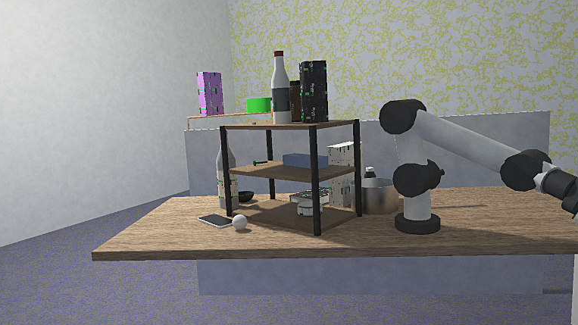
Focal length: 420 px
**If you stretched a string from the can seen at (307, 208) straight to point (511, 158), how long would it be, in feet?**
It comes to 2.0 feet.

**Estimate how far from the lens the can seen at (307, 208) is. Answer in feet.**
Around 4.6 feet.

**For this image, determine the depth of the phone seen at (216, 220). Answer in feet.**
It's roughly 4.7 feet from the lens.

**Can you measure the phone seen at (216, 220) to the ball seen at (239, 222), in feet?**
Roughly 0.5 feet.

**From this vantage point, how far off is the ball seen at (239, 222), in feet?**
It's about 4.3 feet away.

**depth from camera for the bottle seen at (280, 92)
Answer in feet.**
About 4.4 feet.

**Is it point (273, 223) or point (192, 294) that's closer to the camera?**
Point (273, 223) sits closer.

